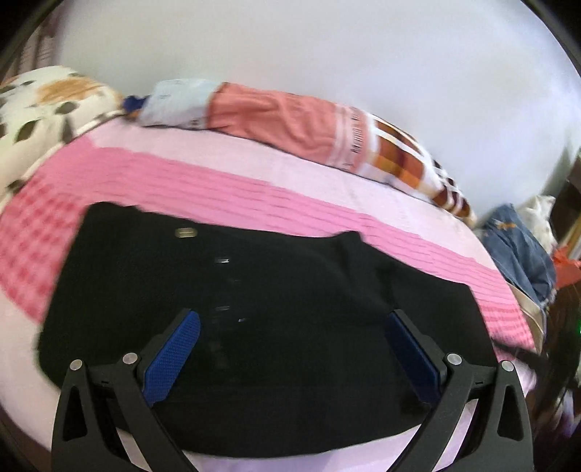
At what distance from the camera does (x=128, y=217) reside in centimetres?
15.6

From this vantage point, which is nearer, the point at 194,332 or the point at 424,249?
the point at 194,332

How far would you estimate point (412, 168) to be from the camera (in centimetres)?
49.0

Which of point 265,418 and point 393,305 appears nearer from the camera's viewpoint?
point 265,418

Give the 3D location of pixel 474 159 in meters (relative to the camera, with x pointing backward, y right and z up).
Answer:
(-0.607, 0.716, 0.335)

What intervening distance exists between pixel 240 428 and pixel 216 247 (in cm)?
13.8

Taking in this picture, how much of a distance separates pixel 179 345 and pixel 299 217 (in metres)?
0.242

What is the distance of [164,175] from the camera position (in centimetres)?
26.9

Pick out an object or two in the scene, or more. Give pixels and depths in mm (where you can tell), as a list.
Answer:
- pink bedspread (181, 181): 273 mm
- leaf-print pillow (39, 108)

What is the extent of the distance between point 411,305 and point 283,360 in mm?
159

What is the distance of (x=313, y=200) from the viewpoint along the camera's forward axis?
0.348m

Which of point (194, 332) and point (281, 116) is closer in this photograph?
point (194, 332)

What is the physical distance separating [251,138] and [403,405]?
19.79 inches

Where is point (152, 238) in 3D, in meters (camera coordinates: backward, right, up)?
(-0.152, -0.109, 0.006)

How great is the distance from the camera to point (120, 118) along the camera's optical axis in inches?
12.95

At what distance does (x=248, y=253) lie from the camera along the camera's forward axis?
188 millimetres

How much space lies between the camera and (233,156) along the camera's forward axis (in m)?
0.363

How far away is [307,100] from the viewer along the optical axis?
17.26 inches
